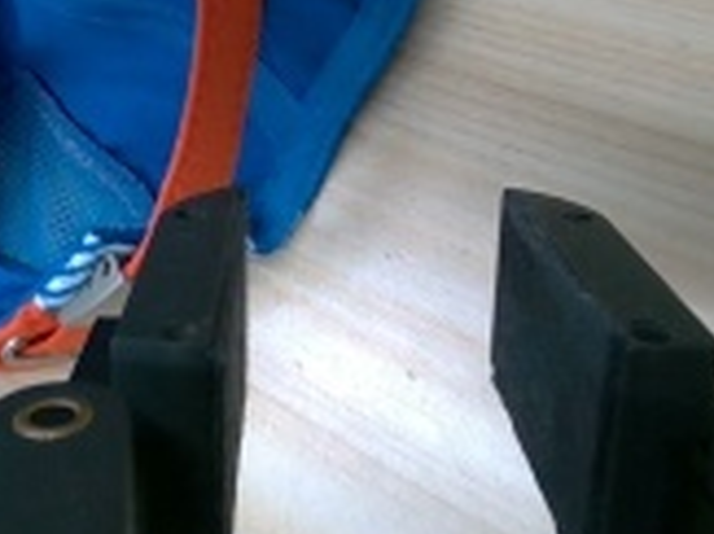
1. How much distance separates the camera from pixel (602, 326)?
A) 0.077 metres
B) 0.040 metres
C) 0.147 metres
A) 0.077 metres
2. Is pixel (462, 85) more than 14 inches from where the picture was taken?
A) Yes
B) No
B) No
